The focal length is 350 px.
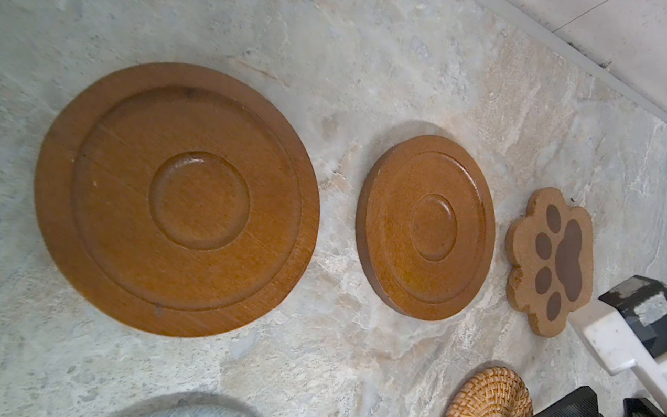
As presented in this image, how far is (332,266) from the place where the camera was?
0.199 meters

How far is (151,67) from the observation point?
159 millimetres

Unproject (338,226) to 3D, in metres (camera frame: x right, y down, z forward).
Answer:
(0.004, 0.011, 0.203)

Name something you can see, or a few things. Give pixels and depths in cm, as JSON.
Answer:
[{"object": "tan paw", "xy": [551, 261], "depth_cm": 28.0}]

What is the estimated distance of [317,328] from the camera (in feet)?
0.632

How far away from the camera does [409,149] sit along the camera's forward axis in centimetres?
21.5

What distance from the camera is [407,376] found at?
21.6cm

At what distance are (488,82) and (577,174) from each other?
13.7 centimetres

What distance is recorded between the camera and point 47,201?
0.465ft

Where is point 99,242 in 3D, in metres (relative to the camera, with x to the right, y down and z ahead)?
(-0.090, 0.013, 0.148)

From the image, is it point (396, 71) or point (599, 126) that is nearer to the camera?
point (396, 71)

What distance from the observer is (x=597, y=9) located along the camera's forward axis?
306mm

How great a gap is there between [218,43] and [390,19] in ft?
0.353

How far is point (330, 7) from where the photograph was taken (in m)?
0.210

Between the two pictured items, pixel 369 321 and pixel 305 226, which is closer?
pixel 305 226

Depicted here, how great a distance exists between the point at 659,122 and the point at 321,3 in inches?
17.63

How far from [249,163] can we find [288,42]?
0.067m

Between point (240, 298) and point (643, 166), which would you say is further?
point (643, 166)
